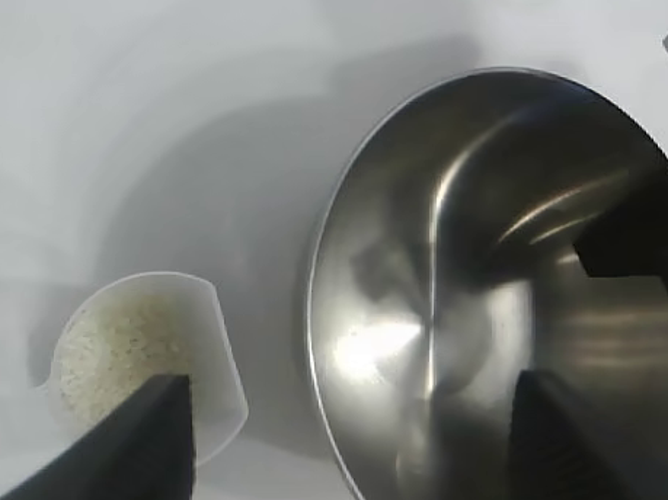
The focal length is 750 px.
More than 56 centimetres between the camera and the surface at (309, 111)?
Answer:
nope
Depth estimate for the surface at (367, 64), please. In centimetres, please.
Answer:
40.7 centimetres
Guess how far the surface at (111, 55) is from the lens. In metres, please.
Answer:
0.358 metres
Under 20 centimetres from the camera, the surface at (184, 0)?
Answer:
nope
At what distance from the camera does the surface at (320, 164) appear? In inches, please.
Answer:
15.4 inches
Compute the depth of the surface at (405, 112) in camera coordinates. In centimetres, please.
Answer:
32.0 centimetres
